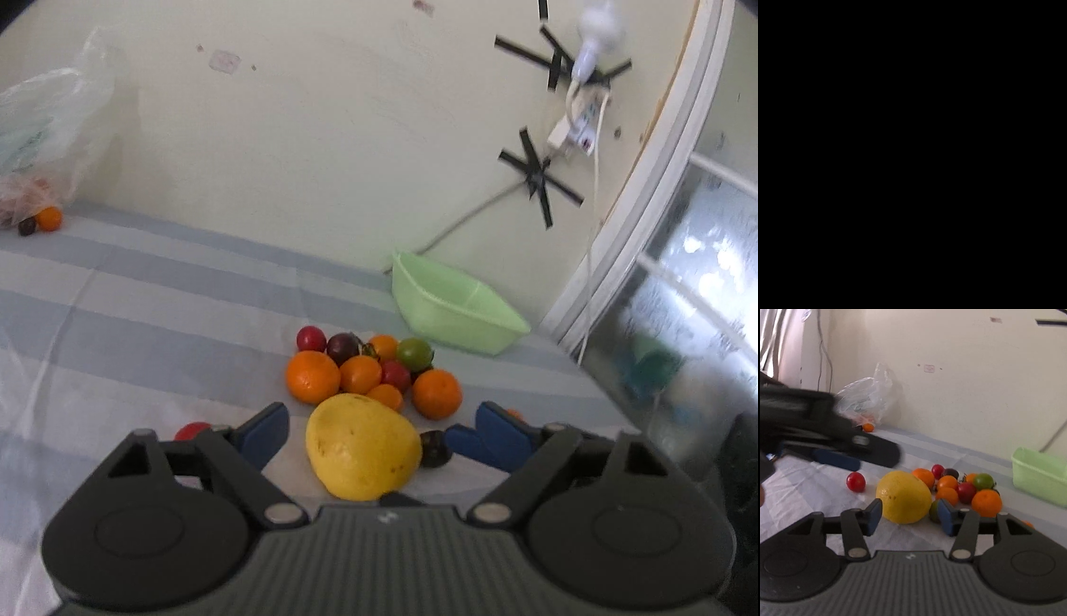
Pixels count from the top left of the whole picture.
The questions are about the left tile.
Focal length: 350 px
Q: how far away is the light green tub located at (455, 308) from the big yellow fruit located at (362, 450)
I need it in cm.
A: 23.9 centimetres
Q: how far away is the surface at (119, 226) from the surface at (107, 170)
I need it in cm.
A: 9.8 centimetres
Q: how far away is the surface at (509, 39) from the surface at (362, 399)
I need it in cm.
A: 53.2 centimetres
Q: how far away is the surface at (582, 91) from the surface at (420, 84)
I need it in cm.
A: 27.9 centimetres
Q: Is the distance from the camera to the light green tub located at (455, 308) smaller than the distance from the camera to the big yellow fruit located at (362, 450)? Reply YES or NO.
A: NO
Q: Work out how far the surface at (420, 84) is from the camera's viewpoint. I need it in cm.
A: 39.3 centimetres
